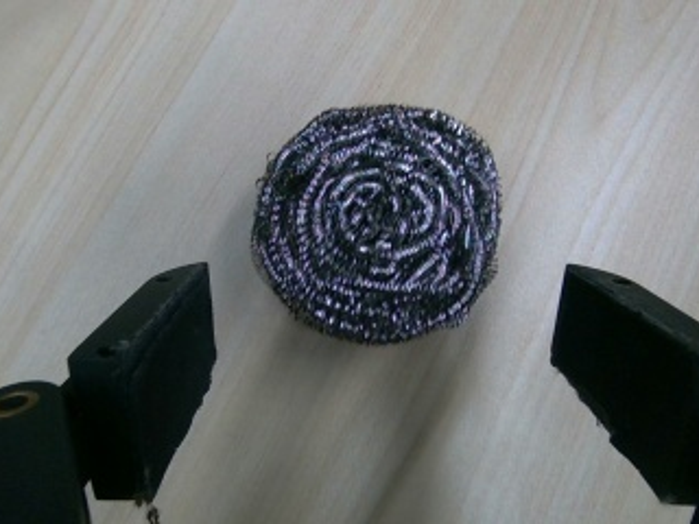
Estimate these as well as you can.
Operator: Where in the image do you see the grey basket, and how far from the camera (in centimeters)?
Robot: There isn't a grey basket in this view.
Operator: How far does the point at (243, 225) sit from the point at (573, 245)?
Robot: 9.8 centimeters
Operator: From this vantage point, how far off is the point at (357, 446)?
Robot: 13.1 centimeters
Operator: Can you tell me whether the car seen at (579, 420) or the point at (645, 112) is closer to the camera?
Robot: I'd need a view that shows the car, and this one doesn't.
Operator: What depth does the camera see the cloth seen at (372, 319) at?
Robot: I don't see the cloth anywhere in the frame.
